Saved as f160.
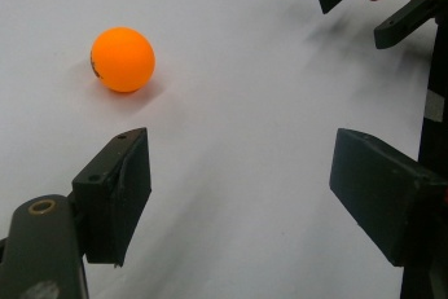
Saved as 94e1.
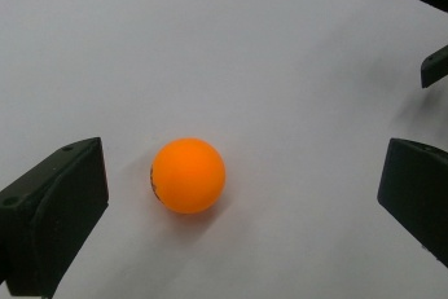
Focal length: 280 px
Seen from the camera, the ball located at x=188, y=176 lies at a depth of 13.9 centimeters.
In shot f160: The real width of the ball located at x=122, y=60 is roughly 3.8 centimeters.
